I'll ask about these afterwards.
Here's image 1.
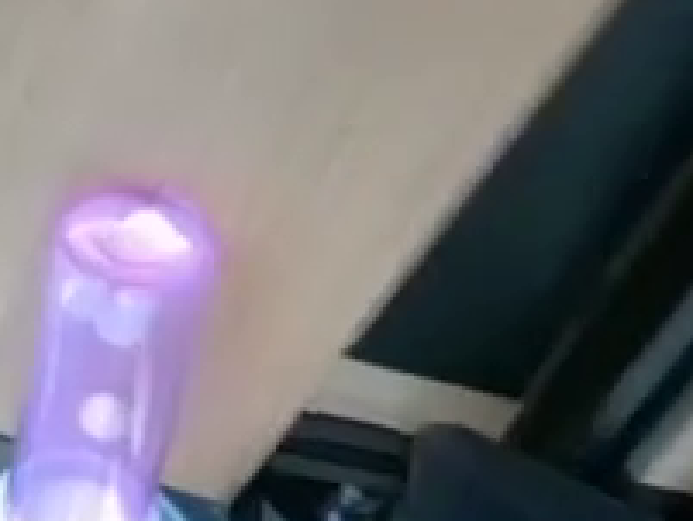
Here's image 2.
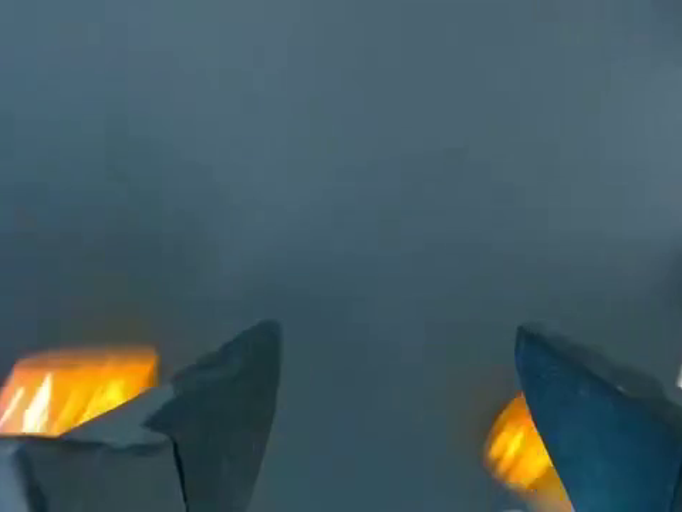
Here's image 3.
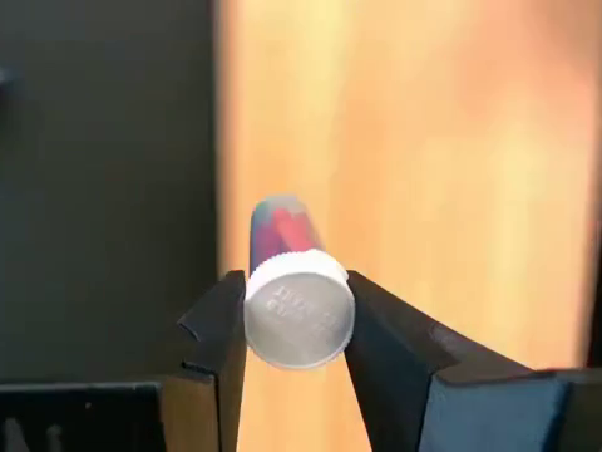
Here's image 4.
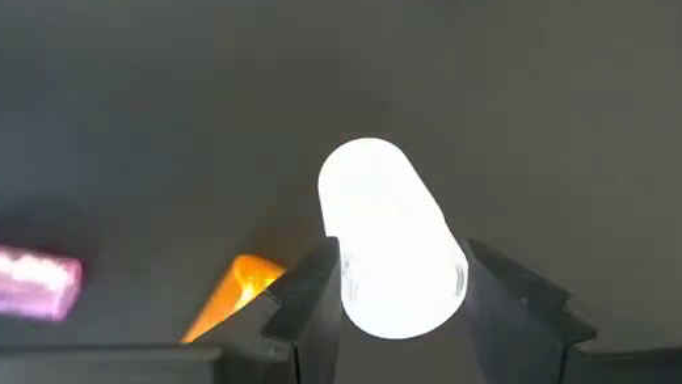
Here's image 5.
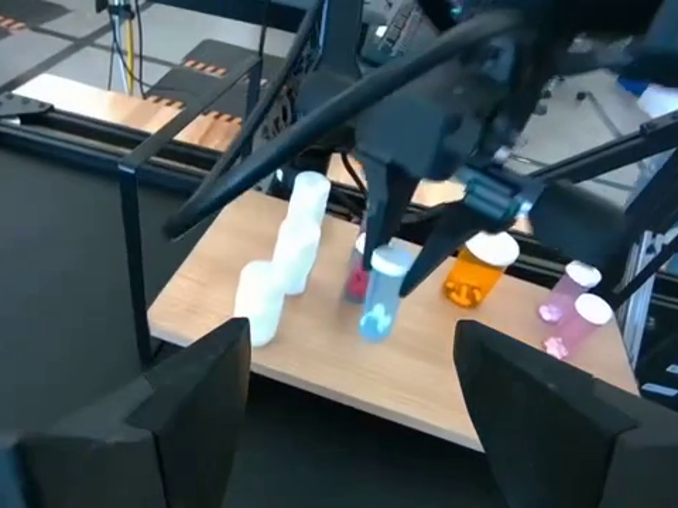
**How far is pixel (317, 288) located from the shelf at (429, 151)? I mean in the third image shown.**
15.5 centimetres.

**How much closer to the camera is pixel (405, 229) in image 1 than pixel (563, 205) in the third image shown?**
6.5 centimetres.

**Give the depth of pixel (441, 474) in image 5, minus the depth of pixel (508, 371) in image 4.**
27.3 centimetres.

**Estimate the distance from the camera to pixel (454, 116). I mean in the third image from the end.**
21.8 centimetres.

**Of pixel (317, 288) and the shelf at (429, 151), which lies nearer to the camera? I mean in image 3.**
Pixel (317, 288).

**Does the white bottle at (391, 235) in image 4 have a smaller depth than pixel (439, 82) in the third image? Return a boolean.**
True

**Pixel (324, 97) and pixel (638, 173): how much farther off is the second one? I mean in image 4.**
3.1 centimetres.

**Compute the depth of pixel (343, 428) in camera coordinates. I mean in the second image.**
19.9 centimetres.

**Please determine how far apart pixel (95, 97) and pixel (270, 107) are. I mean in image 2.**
5.9 centimetres.

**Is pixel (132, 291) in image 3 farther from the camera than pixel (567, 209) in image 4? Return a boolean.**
True

